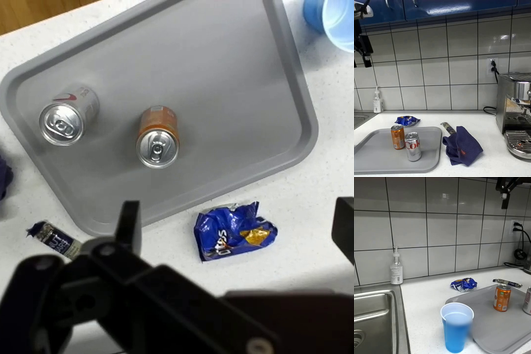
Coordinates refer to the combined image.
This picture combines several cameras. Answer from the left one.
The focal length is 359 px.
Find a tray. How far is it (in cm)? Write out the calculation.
Pixel: (235, 73)
Endpoints: (30, 159), (296, 52)
Apparent span = sqrt((296 - 30)**2 + (159 - 52)**2) = 287 px
Physical span ~ 41.7 cm
Distance = focal length * physical span / apparent span = 359 * 41.7 / 287 = 52.2 cm
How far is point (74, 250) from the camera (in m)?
0.625
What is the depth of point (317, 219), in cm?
62.3
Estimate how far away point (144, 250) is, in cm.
64.5
